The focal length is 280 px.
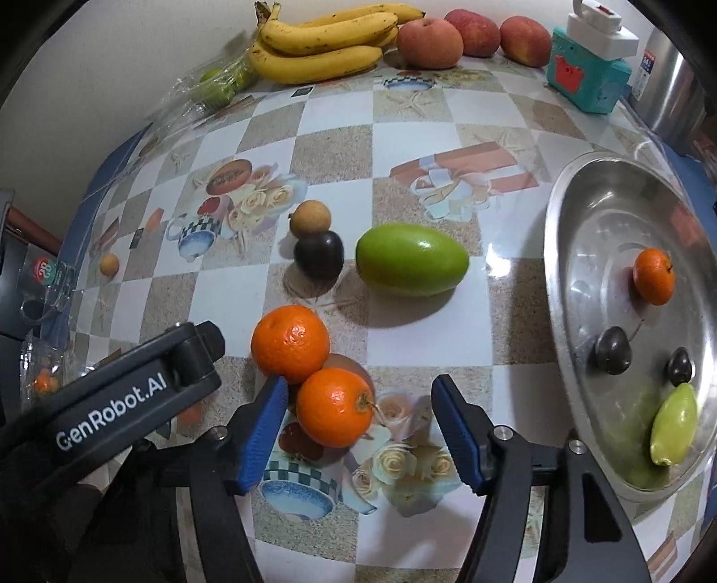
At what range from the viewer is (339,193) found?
0.178 metres

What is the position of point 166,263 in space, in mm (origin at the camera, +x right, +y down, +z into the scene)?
(-171, -41, 202)

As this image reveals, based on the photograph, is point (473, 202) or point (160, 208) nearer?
point (473, 202)

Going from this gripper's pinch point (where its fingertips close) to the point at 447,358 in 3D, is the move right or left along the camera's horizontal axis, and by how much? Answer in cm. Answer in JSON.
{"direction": "right", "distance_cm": 4.6}

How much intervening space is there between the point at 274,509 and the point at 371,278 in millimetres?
147

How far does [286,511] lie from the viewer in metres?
0.127

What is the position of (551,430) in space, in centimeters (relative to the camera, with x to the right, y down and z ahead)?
(10.6, 6.7, 11.2)

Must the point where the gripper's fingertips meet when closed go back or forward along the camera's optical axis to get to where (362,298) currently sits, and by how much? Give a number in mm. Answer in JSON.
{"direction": "forward", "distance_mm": 26}

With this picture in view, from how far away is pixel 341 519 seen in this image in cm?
12.1

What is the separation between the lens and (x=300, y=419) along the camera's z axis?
0.375ft

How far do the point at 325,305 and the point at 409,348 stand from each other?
54 millimetres

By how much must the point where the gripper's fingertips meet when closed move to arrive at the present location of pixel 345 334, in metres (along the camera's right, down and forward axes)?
(-0.008, -0.022, 0.022)

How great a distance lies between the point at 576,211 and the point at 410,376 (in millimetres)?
151

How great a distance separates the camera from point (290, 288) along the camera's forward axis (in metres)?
0.166

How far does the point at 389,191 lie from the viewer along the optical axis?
17.0 centimetres

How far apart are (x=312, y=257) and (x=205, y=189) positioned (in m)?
0.165

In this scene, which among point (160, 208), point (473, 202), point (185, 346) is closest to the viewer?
point (185, 346)

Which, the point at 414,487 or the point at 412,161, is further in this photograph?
the point at 412,161

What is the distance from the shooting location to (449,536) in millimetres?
106

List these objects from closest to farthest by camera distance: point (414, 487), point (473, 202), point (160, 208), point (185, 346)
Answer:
1. point (185, 346)
2. point (414, 487)
3. point (473, 202)
4. point (160, 208)

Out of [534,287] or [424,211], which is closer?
[534,287]

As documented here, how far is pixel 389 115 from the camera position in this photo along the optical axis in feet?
0.624

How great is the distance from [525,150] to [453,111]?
71mm

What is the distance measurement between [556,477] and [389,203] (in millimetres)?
169

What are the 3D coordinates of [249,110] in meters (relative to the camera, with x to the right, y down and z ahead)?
(-0.125, -0.231, 0.242)

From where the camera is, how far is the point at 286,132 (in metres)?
0.210

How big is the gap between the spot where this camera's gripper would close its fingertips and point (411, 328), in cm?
4.1
